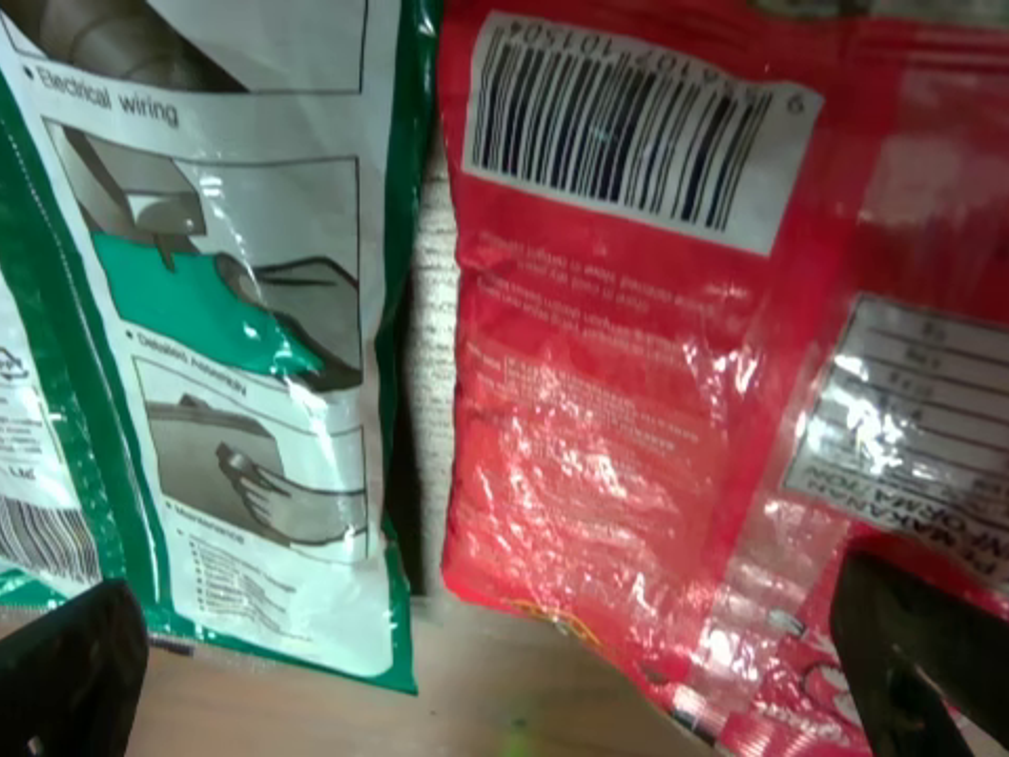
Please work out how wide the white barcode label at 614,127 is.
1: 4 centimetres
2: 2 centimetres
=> 2
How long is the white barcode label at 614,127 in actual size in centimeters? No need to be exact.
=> 4 centimetres.
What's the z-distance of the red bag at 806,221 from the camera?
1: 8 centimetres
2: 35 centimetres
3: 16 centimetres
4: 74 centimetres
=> 1
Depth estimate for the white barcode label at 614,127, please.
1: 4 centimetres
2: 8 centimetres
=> 2
